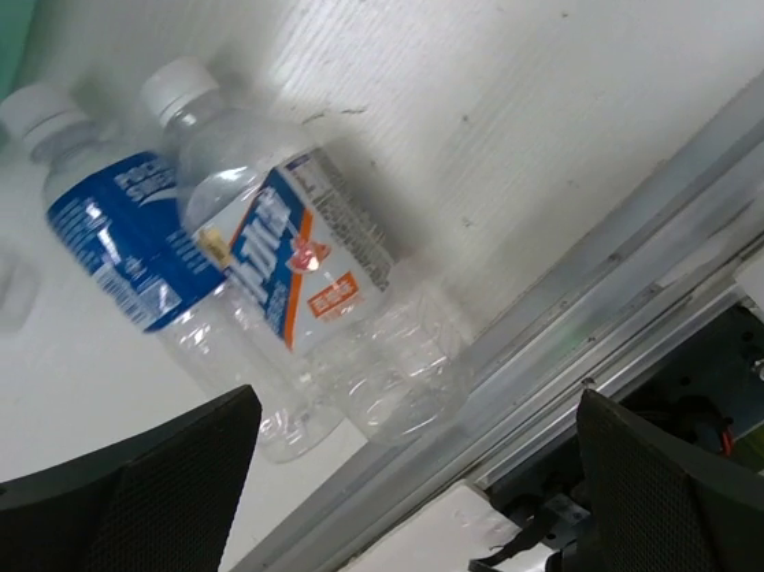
<question>The labelled bottle at pixel column 111, row 192, relative to the gripper: left side or right side?</question>
<answer>left</answer>
<question>how much further does the gripper need to advance to be level with the labelled bottle at pixel column 111, row 192</question>
<answer>11 centimetres</answer>
